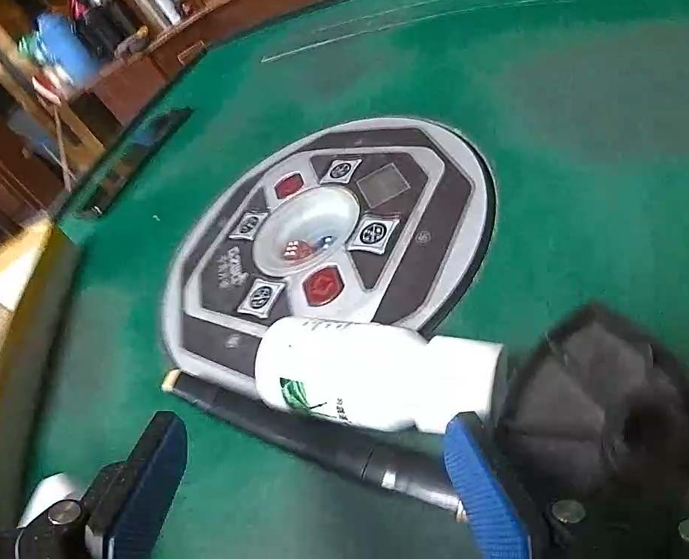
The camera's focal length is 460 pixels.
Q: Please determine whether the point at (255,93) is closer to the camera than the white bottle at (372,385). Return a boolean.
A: False
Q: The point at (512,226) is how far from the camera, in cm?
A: 18.4 centimetres.
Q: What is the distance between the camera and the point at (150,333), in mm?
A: 248 millimetres.
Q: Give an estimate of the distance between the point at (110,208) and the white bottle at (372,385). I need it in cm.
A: 37.0 centimetres.
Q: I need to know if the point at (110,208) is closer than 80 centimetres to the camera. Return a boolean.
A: True
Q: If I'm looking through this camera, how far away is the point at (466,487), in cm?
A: 9.4 centimetres.
